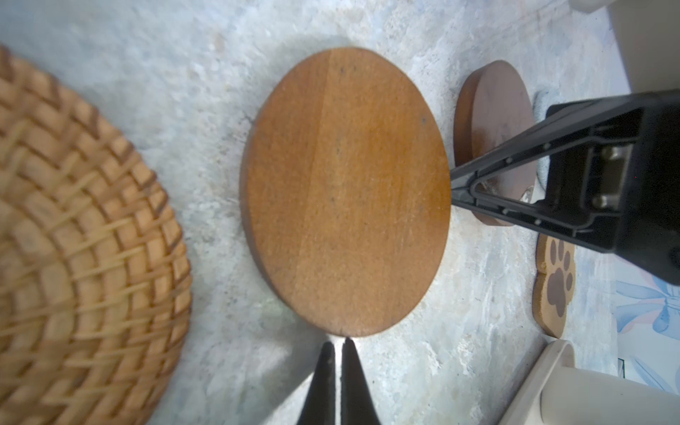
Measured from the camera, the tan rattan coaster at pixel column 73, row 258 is 5.5 cm away.
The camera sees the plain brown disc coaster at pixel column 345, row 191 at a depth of 9.0 cm.
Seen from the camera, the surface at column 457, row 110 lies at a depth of 15.2 cm.
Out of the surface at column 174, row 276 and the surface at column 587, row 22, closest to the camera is the surface at column 174, row 276.
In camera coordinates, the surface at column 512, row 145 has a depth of 12.1 cm.
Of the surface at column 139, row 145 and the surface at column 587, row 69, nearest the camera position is the surface at column 139, row 145.
